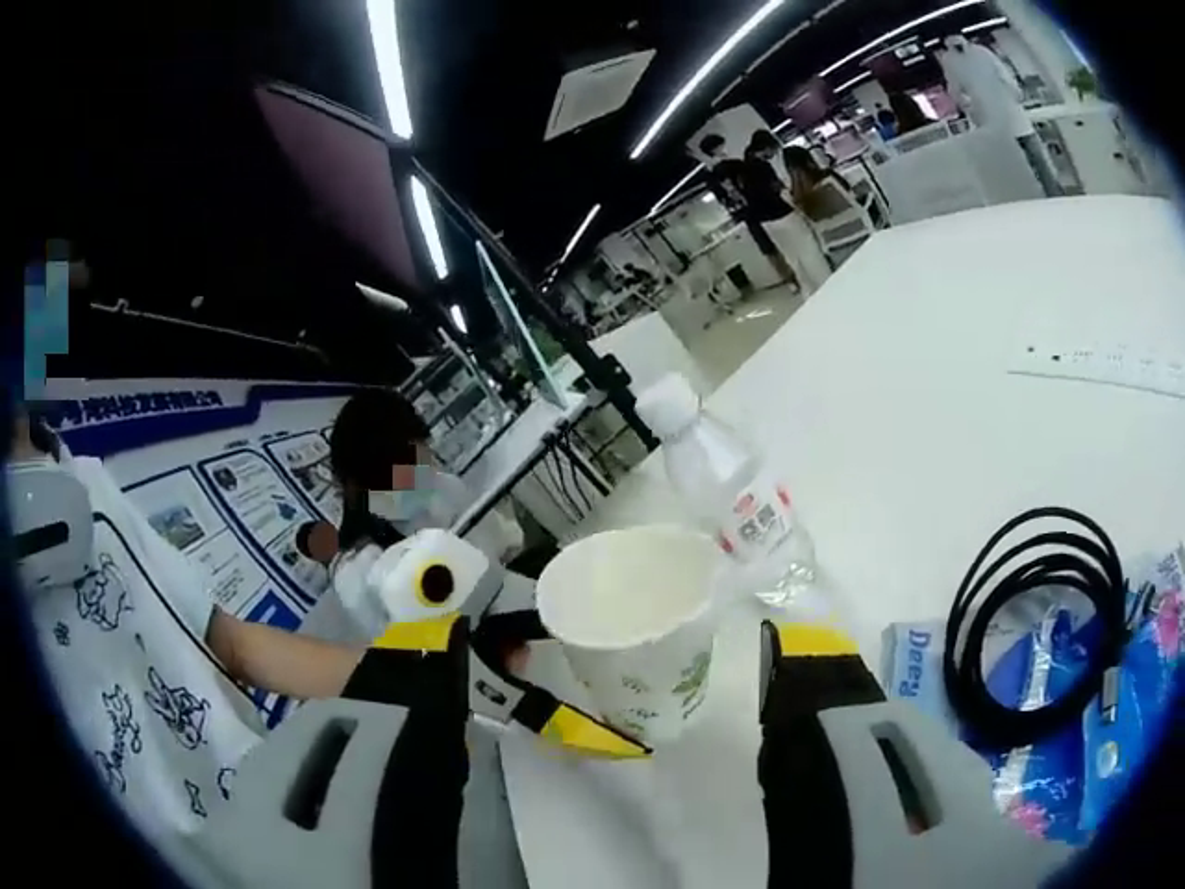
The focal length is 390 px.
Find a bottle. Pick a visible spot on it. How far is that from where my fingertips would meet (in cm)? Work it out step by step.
Where the fingertips would meet: pixel (643, 610), depth ≈ 12.8 cm
Bottle: pixel (717, 473), depth ≈ 20.3 cm
Ahead = object depth - fingertip depth = 20.3 - 12.8 = 7.5 cm
Right of the fingertips ≈ 4.5 cm
Down from the fingertips ≈ -4.3 cm
Total distance = sqrt(ahead^2 + right^2 + down^2) = sqrt(7.5^2 + 4.5^2 + (-4.3)^2) = 9.7 cm
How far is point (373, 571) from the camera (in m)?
0.198
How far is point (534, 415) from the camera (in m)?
0.675
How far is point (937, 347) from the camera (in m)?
0.306
